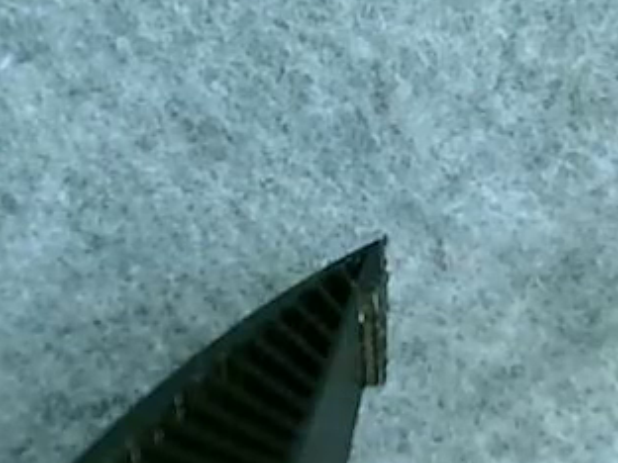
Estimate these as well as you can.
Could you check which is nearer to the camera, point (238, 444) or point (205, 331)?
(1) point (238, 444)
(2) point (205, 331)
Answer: (1)
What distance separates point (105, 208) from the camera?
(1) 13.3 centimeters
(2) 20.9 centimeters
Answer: (1)
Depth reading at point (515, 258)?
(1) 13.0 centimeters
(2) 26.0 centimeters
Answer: (1)
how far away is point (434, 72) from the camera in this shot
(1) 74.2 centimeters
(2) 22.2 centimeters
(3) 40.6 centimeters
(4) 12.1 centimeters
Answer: (4)
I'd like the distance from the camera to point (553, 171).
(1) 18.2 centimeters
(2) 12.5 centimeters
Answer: (2)
